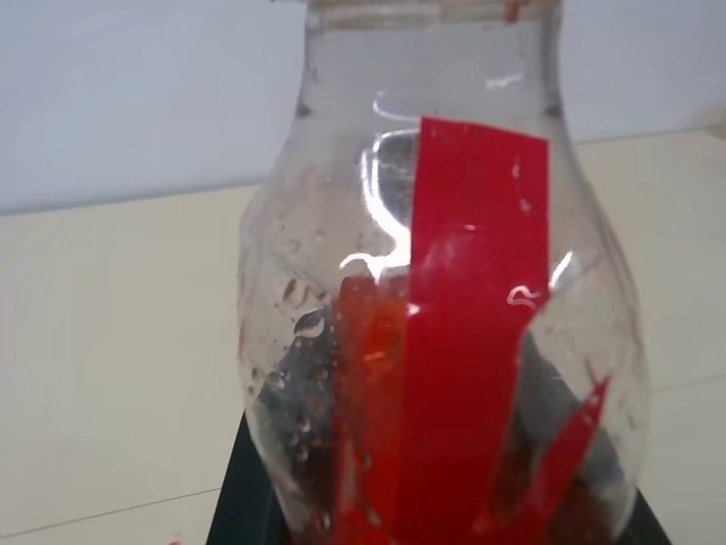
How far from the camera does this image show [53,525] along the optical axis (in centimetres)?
19.3

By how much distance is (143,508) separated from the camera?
196 millimetres

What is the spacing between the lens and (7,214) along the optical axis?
0.498 m

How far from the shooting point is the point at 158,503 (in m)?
0.197

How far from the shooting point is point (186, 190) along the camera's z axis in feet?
1.699

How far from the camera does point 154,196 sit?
515mm

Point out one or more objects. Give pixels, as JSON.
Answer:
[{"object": "red strip", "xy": [471, 307]}]

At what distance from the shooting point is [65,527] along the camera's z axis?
0.192 meters
